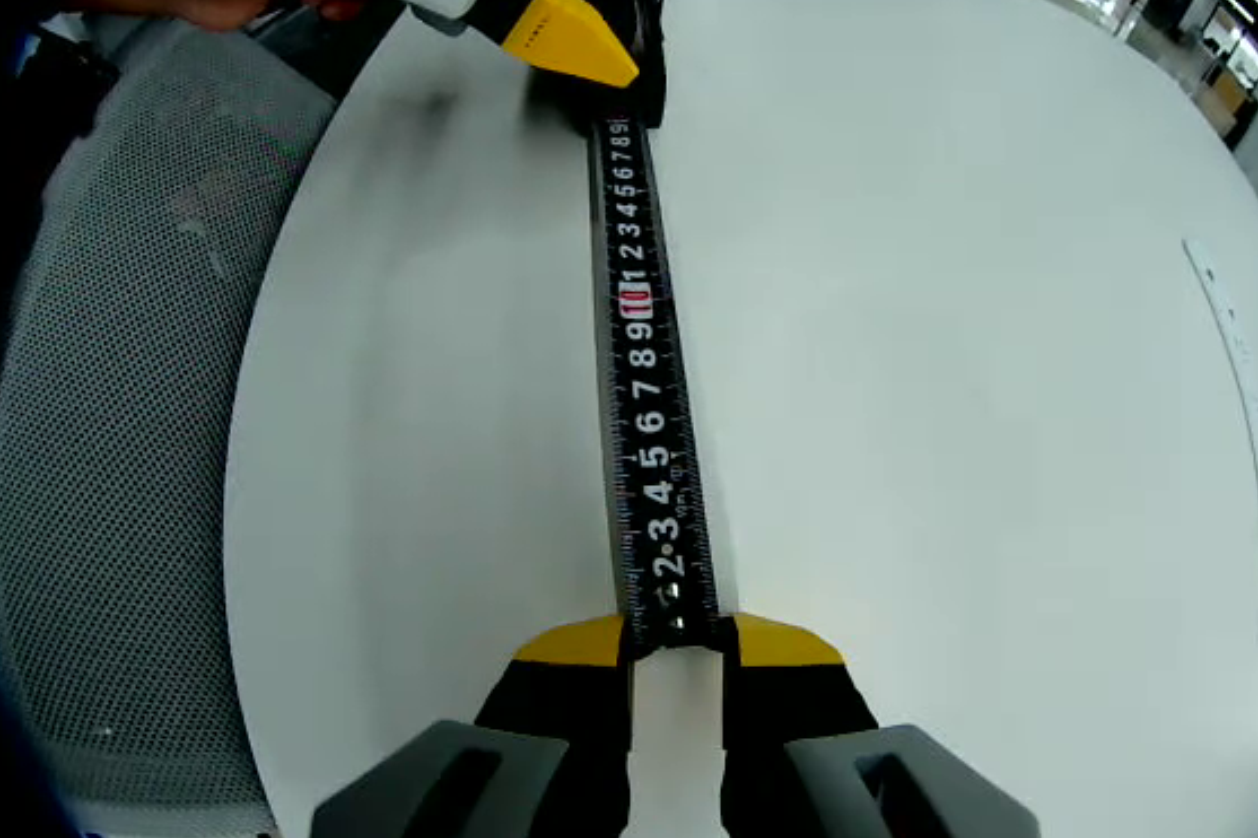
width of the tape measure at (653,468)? Around 2 cm, I'd say.
